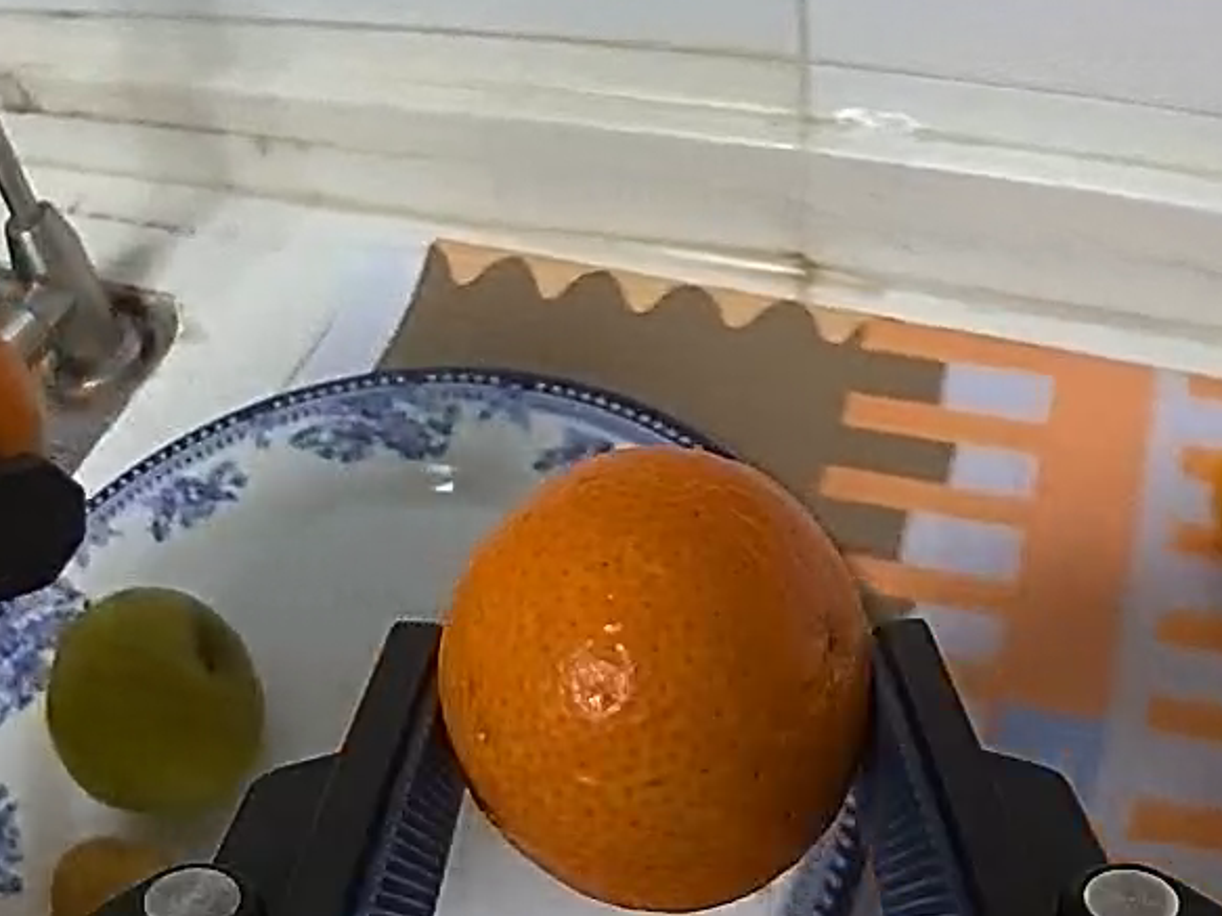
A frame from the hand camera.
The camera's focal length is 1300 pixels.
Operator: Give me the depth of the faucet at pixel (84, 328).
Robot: 38.5 centimeters
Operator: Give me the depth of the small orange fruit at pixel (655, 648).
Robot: 9.5 centimeters
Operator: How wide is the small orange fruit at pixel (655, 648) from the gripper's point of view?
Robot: 3.7 centimeters
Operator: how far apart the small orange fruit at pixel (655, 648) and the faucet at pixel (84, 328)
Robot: 34.3 centimeters
